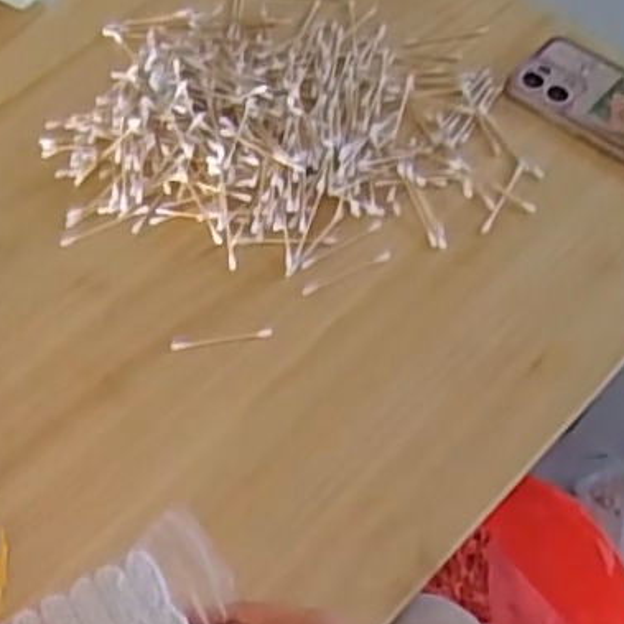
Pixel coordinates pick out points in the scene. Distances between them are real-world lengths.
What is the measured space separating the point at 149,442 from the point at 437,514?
193 millimetres

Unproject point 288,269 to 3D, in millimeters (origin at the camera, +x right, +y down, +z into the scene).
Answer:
(-18, -30, 694)

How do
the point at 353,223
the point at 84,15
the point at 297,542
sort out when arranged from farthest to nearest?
the point at 84,15 → the point at 353,223 → the point at 297,542

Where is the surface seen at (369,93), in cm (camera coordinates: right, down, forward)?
(4.3, -17.0, 78.4)

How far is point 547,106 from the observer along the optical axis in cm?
78.9

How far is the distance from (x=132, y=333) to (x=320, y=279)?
0.140m

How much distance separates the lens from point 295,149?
73.4cm

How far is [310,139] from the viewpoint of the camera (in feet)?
2.425

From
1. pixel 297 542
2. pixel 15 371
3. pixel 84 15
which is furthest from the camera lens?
pixel 84 15

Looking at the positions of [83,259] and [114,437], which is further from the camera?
[83,259]

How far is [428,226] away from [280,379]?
0.168 metres

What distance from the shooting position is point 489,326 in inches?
26.95

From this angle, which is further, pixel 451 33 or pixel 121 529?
pixel 451 33

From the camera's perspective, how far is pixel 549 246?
0.722 meters

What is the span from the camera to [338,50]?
31.90 inches

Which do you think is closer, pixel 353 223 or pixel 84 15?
pixel 353 223

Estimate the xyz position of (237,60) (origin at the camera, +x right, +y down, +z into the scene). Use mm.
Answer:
(-63, -202, 796)

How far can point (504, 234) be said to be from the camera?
0.725 metres

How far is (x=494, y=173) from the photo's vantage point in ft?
2.473

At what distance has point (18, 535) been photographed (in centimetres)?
56.9

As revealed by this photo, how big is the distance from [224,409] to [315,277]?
12.3cm

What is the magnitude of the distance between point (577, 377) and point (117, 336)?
0.317 m

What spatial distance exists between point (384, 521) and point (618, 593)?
0.926 feet
